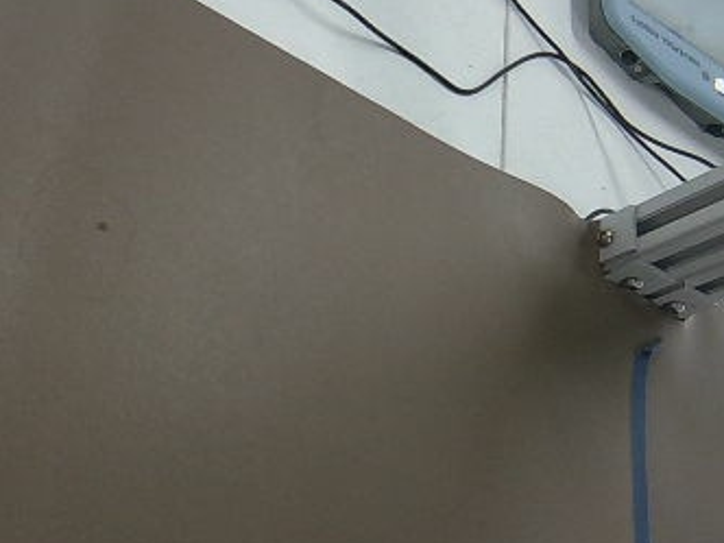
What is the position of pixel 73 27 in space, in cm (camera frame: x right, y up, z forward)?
(-10.6, 9.0, 36.6)

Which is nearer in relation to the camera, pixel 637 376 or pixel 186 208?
pixel 186 208

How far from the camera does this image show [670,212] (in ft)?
1.60

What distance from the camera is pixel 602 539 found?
17.62 inches

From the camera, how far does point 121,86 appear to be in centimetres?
37.1

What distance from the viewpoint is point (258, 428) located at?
14.02 inches

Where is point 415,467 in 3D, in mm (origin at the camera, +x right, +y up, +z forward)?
(20, -76, 395)

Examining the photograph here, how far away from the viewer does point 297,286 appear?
1.280 feet

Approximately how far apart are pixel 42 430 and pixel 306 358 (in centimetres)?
10.9

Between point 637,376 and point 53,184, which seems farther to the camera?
point 637,376

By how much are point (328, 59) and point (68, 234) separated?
12.04 inches

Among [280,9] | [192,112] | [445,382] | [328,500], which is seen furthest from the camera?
[280,9]

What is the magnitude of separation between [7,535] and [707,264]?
34.2 cm

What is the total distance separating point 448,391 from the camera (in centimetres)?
42.1

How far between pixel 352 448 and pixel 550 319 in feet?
0.46

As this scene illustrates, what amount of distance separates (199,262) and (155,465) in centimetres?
7.7

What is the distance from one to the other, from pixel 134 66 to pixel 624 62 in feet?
1.71

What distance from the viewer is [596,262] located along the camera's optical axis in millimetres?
513

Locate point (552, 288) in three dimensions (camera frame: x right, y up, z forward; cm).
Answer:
(8.9, -0.8, 48.7)

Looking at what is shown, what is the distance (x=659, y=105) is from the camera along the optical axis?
825 millimetres

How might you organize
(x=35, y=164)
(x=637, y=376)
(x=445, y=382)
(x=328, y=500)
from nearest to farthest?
1. (x=35, y=164)
2. (x=328, y=500)
3. (x=445, y=382)
4. (x=637, y=376)

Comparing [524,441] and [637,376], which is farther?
[637,376]

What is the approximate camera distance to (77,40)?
1.197 ft
